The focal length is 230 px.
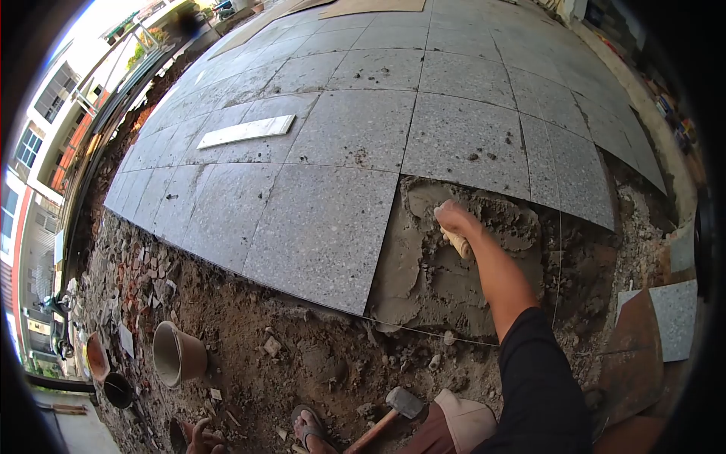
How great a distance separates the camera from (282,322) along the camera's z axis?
0.659m

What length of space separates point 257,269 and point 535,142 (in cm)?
100.7

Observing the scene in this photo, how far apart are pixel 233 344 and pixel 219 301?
0.582 feet

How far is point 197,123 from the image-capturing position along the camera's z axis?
106.1 cm

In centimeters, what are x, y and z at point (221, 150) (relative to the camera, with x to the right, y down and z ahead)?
(-62.1, -43.0, 87.3)

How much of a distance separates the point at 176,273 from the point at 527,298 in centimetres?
123.8

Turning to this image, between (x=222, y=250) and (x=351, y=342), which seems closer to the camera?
(x=351, y=342)

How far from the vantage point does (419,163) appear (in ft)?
2.066

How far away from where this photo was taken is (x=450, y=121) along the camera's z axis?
0.654 meters

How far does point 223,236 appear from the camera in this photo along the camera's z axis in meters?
0.719

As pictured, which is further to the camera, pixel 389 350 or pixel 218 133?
pixel 218 133

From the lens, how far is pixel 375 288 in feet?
1.863

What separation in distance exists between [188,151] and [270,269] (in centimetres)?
98.5

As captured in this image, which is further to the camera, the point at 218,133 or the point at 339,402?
the point at 218,133

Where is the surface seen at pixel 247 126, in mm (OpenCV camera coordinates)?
(-495, -527, 866)

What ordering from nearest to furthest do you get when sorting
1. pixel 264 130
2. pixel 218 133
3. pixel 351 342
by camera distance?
pixel 351 342 → pixel 264 130 → pixel 218 133

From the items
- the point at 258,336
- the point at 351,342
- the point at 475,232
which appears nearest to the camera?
the point at 475,232

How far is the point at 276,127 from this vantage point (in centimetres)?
78.6

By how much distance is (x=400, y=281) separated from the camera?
55.7 centimetres

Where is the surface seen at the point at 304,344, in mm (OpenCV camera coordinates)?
(-152, 287, 609)

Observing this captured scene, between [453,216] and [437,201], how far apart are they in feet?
0.567

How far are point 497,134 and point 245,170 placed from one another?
3.001 ft

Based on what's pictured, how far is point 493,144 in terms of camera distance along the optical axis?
1.956ft
